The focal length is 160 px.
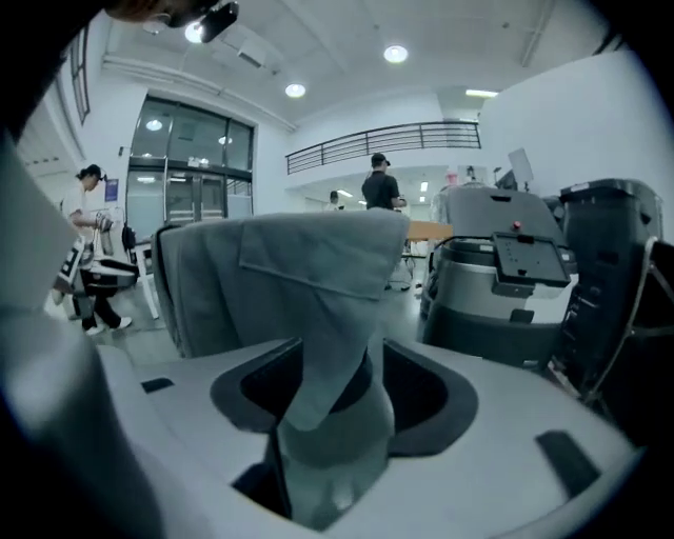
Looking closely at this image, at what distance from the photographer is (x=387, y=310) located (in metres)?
1.421

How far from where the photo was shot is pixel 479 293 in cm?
38.3

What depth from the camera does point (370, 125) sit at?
3.719 m

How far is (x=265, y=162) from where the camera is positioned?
447.0 cm

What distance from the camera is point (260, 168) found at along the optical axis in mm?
4365

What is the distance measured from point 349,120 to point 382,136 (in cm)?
133.2

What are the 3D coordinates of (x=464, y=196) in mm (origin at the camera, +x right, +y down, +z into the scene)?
(560, -299, 568)

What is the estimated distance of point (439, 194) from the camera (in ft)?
3.463

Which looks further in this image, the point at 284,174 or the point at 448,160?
the point at 284,174

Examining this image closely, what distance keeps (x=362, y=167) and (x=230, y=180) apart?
153.63 inches

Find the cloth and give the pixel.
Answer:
(316, 284)

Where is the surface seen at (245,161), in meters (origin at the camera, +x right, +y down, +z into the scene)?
(-3.017, -3.314, 4.213)

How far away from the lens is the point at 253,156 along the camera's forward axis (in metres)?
4.221

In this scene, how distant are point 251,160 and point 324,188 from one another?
282.4 cm

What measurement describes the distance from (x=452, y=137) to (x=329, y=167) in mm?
3540

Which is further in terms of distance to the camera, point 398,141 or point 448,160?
point 398,141

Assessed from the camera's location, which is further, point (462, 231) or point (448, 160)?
point (448, 160)

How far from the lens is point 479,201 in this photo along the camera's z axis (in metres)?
0.520
